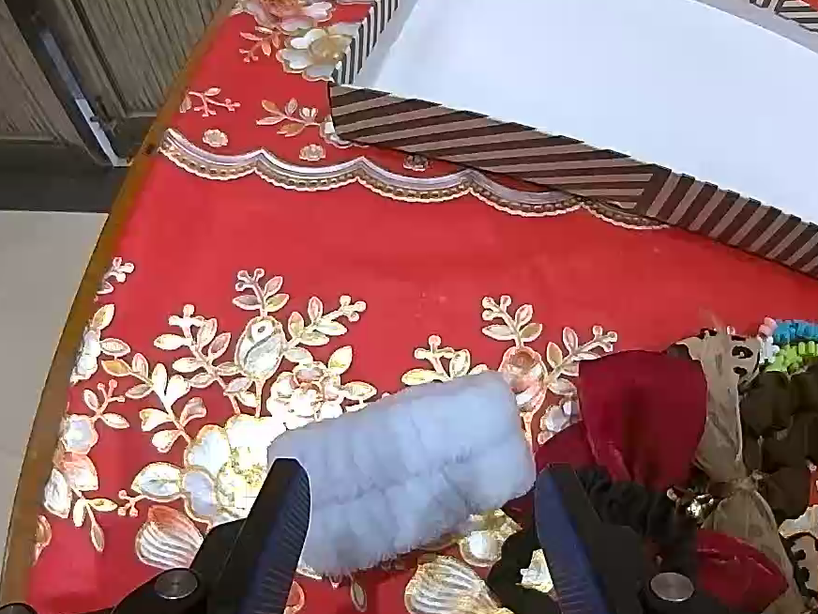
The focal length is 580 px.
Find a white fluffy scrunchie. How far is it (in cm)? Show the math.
Location: (408, 468)
Edges: (379, 400), (429, 549)
Apparent span = sqrt((429 - 379)^2 + (549 - 400)^2) = 157 px
Real span ≈ 5.0 cm
Depth = focal length * real span / apparent span = 580 * 5.0 / 157 = 18.5 cm
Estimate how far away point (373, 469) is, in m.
0.170
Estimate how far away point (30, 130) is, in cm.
112.2
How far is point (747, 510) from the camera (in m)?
0.176
